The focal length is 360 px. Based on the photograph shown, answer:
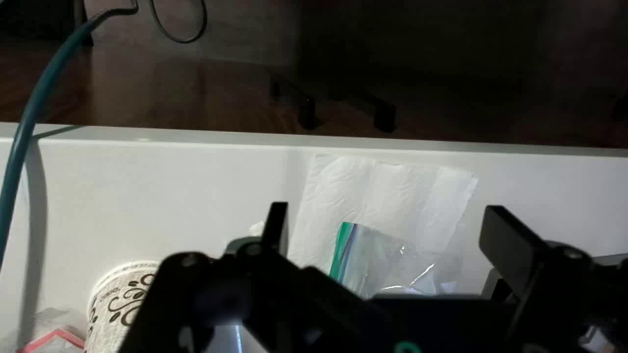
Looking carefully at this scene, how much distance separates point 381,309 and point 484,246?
0.095 metres

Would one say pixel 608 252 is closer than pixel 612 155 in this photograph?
No

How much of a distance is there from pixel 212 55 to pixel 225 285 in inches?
35.95

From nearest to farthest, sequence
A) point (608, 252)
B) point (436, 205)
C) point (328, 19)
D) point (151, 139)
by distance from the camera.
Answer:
point (151, 139) → point (436, 205) → point (608, 252) → point (328, 19)

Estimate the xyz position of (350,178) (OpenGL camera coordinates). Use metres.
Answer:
(0.031, 0.000, -0.335)

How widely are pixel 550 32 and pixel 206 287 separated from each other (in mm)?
1400

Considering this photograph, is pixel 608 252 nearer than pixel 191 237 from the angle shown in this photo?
No

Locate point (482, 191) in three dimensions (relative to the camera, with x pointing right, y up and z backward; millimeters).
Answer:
(180, -15, -392)

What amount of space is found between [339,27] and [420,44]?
0.255m

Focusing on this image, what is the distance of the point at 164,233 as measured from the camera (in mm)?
305

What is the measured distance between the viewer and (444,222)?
1.281 feet

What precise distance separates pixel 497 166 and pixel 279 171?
9.29 inches

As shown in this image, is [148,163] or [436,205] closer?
[148,163]

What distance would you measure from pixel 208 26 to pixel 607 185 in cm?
86.8

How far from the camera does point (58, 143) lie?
25.4 cm

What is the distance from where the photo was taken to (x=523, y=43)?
1144 millimetres

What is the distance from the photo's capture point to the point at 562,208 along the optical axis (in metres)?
0.439

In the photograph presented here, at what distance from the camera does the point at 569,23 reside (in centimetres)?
116.1

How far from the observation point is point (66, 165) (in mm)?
261

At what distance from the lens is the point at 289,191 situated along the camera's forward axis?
0.323 m

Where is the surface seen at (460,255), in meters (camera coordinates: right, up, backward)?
(0.168, -0.091, -0.421)

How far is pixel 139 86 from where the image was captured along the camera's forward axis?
1.873ft

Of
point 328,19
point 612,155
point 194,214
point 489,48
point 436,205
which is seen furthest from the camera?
point 489,48
